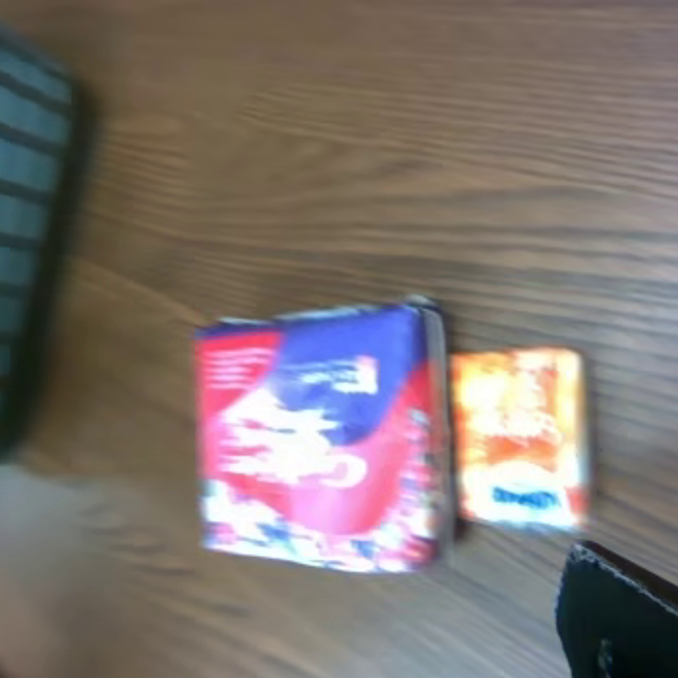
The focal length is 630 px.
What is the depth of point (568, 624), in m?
0.092
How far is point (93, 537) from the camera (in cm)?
47.1
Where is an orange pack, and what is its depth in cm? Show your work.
Location: (520, 422)
Endpoints: (516, 351), (525, 525)
Apparent size = sqrt((525 - 516)^2 + (525 - 351)^2) = 174 px
Actual size: about 7.4 cm
Distance = focal length * actual size / apparent size = 630 * 7.4 / 174 = 26.8 cm
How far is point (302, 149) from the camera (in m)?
0.386
